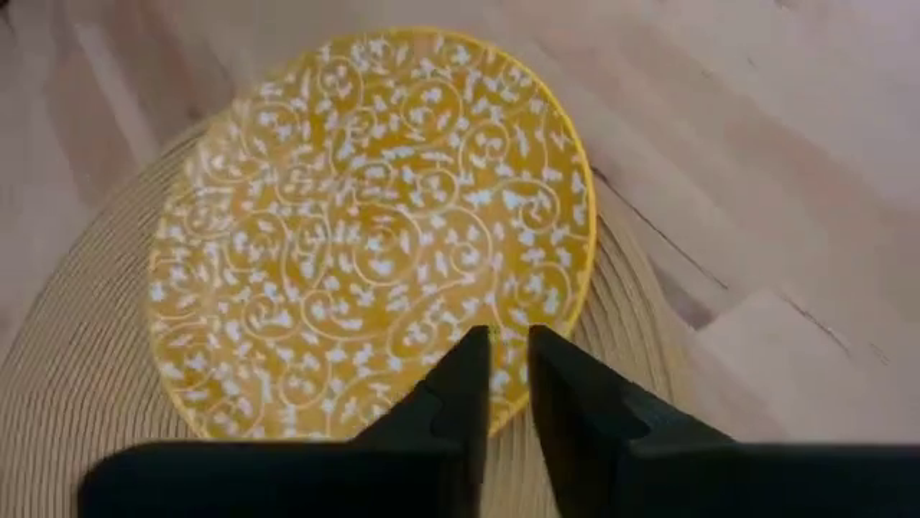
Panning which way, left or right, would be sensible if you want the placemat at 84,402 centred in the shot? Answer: left
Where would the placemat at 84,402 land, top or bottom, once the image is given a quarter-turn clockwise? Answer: top
